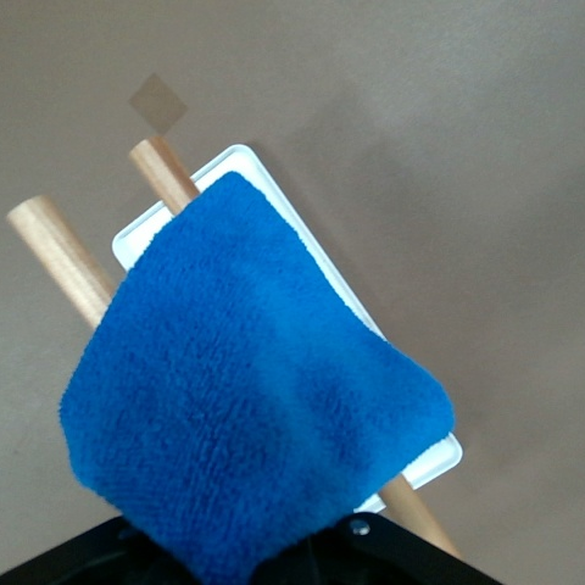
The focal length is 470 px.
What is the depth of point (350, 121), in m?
0.277
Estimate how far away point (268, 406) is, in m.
0.110
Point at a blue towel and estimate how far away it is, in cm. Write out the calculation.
Position in the image: (238, 413)
Opposite edges: (122, 285), (339, 518)
Apparent size = sqrt((339 - 122)^2 + (518 - 285)^2) = 318 px
Actual size: about 7.9 cm
Distance = focal length * actual size / apparent size = 470 * 7.9 / 318 = 11.7 cm
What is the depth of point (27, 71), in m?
0.285
